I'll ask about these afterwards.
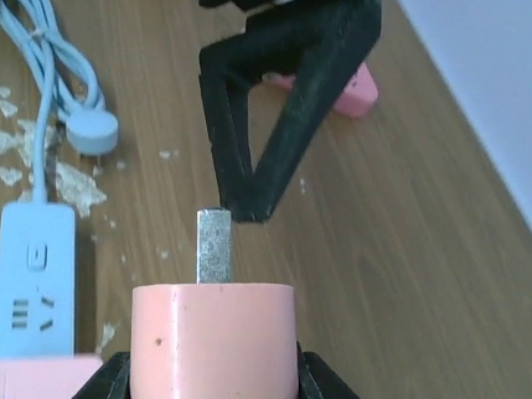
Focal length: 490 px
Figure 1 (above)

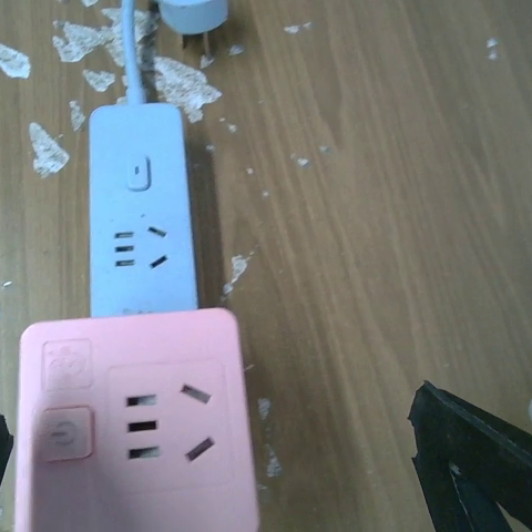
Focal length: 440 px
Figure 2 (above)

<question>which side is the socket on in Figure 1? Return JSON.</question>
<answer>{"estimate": "left"}</answer>
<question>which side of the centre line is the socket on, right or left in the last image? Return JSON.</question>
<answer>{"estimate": "left"}</answer>
